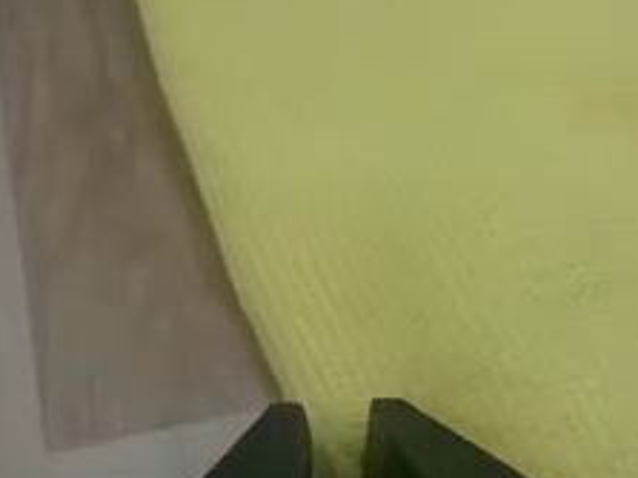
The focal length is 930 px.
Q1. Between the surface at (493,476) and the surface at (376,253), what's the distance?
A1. 5.3 centimetres.

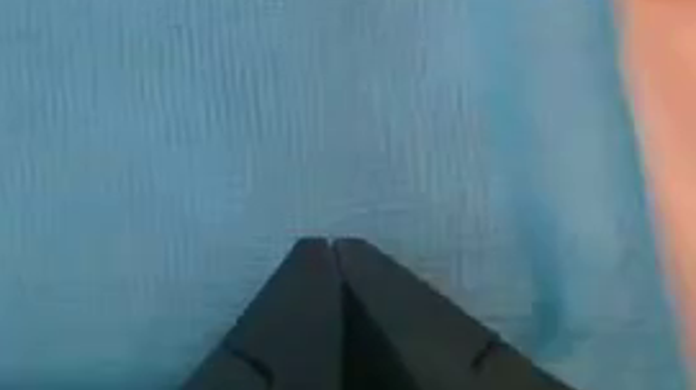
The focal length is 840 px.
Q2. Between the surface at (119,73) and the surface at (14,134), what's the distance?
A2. 1.9 centimetres.

